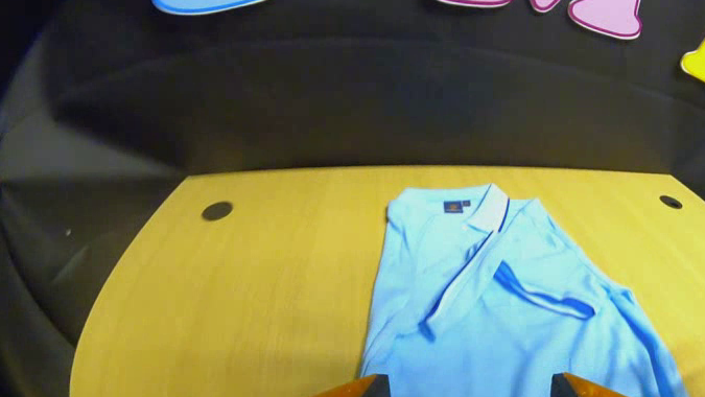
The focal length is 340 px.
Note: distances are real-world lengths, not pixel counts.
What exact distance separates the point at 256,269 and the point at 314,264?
7.1 cm

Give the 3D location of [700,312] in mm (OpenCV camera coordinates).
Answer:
(383, 146, 201)

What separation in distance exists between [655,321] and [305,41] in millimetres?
588

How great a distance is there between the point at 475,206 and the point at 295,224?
25.4 cm

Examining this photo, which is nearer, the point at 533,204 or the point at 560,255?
the point at 560,255

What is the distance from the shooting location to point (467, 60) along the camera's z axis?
0.43 m

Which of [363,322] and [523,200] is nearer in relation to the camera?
[363,322]

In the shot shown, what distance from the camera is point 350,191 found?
506 millimetres

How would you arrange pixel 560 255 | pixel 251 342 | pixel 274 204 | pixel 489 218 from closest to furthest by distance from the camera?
pixel 251 342, pixel 560 255, pixel 489 218, pixel 274 204

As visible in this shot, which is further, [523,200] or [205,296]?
[523,200]

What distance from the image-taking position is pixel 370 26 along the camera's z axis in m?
0.40

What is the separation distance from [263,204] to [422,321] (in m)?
0.32

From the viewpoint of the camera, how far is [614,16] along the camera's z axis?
32.2 centimetres

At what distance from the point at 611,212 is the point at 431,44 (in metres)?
0.40

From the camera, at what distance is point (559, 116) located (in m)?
0.47

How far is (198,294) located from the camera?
0.34 m

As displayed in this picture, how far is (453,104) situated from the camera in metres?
0.49

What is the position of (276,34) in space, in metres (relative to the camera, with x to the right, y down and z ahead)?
(-0.128, -0.254, 0.413)

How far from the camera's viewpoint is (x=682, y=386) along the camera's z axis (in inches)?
5.25

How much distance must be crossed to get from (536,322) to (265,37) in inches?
20.32

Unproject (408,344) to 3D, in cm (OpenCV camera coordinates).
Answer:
(4.1, 13.9, 25.5)

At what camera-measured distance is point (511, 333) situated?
0.809ft

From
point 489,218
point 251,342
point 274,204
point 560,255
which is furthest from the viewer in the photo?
point 274,204
